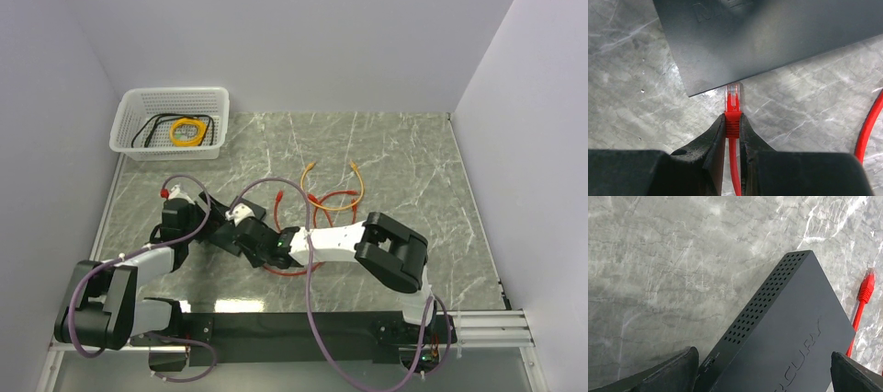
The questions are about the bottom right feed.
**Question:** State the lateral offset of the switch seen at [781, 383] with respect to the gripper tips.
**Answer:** Right by 1.2cm

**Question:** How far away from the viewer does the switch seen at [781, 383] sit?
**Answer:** 17.1cm

